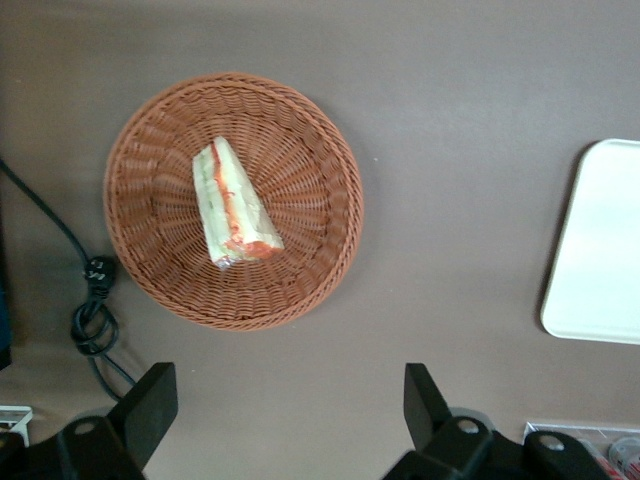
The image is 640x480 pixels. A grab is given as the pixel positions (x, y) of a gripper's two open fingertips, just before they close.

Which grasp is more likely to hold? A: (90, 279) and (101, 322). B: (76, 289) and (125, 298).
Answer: B

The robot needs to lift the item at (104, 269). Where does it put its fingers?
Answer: [[73, 301], [116, 305]]

